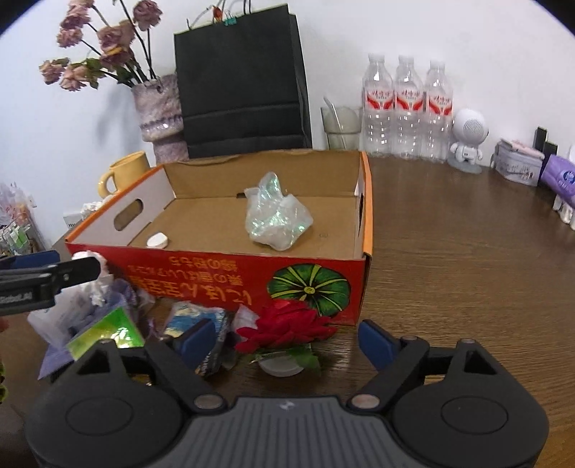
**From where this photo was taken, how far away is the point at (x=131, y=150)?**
The camera sees the point at (x=131, y=150) at a depth of 27.3 inches.

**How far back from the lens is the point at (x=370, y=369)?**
The z-distance from the camera to the point at (x=370, y=369) is 6.9 inches.

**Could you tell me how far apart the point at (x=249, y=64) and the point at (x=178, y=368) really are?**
Taking depth into account, the point at (x=249, y=64) and the point at (x=178, y=368) are 20.0 inches apart.

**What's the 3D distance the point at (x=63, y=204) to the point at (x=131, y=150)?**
distance from the point at (x=63, y=204) to the point at (x=131, y=150) is roughly 25.6 inches

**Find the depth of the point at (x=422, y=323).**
The point at (x=422, y=323) sits 7.8 inches from the camera.

